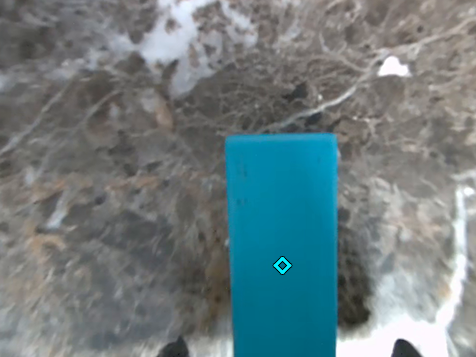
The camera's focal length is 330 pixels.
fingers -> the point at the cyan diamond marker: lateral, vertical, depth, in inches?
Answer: left: 0.0 inches, then up: 1.1 inches, then forward: 0.2 inches
